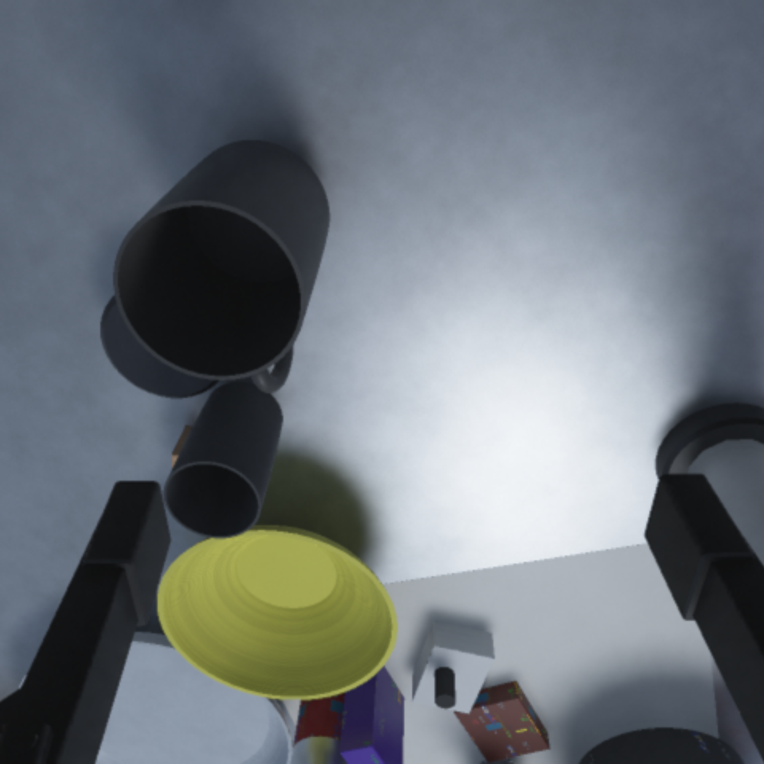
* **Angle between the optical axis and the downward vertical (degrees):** 31
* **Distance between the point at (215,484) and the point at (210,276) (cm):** 14.4
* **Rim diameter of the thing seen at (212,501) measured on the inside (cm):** 5.7
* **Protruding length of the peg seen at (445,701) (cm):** 2.7
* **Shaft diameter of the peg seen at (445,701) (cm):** 1.7
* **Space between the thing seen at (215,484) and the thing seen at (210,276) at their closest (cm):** 5.4
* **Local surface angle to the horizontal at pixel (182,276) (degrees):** 89
